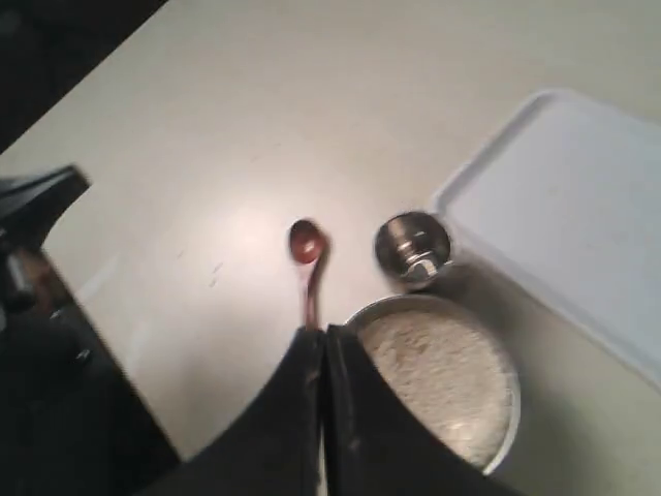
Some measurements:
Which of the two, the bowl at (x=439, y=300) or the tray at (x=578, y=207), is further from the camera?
the tray
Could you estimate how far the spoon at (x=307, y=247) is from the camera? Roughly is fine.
21 inches
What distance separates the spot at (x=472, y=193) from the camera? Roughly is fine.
20 inches
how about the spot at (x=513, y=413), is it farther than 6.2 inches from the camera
yes
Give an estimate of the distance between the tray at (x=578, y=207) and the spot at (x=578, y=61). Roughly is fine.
7 inches
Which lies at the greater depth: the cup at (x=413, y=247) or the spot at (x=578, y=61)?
the spot at (x=578, y=61)
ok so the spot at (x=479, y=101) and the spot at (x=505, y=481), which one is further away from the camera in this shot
the spot at (x=479, y=101)
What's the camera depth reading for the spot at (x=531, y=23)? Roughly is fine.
23 inches
